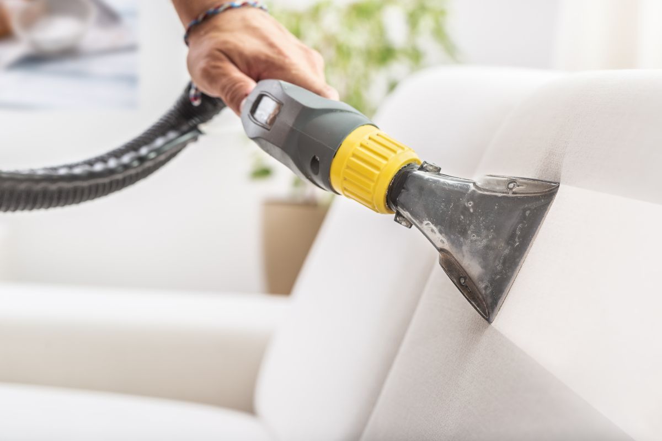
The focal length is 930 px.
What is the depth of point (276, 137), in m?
0.752
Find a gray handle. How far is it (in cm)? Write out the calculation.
Position in the image: (298, 127)
Endpoints: (247, 100), (338, 146)
Size in the image = sqrt((338 - 247)^2 + (146 - 100)^2) = 102 px
Physical size ≈ 8.2 cm
Distance from the camera = focal length * physical size / size in the image = 930 * 8.2 / 102 = 74.8 cm
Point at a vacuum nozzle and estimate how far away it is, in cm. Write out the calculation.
Position in the image: (403, 186)
Endpoints: (247, 98), (525, 254)
Size in the image = sqrt((525 - 247)^2 + (254 - 98)^2) = 319 px
Physical size ≈ 23.8 cm
Distance from the camera = focal length * physical size / size in the image = 930 * 23.8 / 319 = 69.4 cm
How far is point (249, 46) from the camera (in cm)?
82.9
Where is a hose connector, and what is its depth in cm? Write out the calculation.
Position in the image: (368, 166)
Endpoints: (350, 198), (386, 135)
Size in the image = sqrt((386 - 350)^2 + (198 - 135)^2) = 73 px
Physical size ≈ 5.5 cm
Distance from the camera = focal length * physical size / size in the image = 930 * 5.5 / 73 = 70.1 cm
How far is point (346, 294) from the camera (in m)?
1.095
